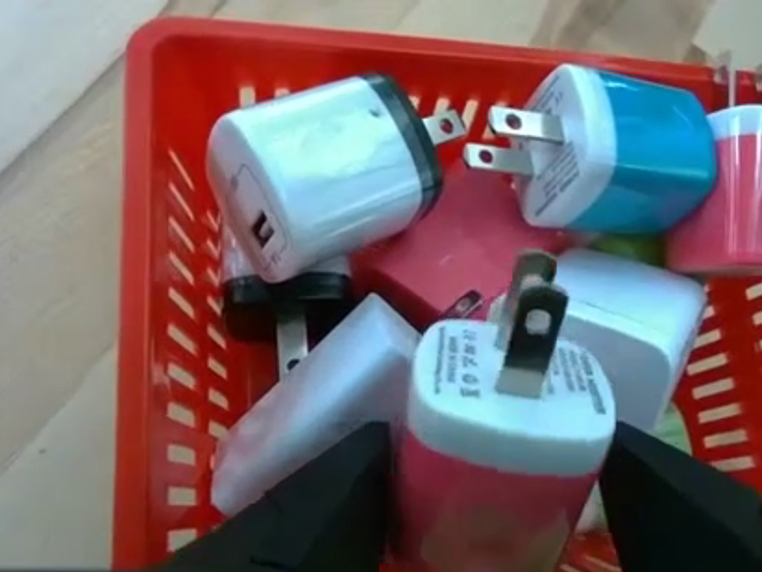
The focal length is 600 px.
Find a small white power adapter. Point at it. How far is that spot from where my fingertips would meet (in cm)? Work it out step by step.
Where the fingertips would meet: pixel (499, 444), depth ≈ 11.0 cm
Small white power adapter: pixel (324, 169), depth ≈ 9.9 cm
Ahead = object depth - fingertip depth = 9.9 - 11.0 = -1.1 cm
Right of the fingertips ≈ -3.0 cm
Down from the fingertips ≈ -4.7 cm
Total distance = sqrt(ahead^2 + right^2 + down^2) = sqrt((-1.1)^2 + (-3.0)^2 + (-4.7)^2) = 5.7 cm
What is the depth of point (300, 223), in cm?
9.8
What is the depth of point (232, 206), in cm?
10.8
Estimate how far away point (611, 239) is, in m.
0.13
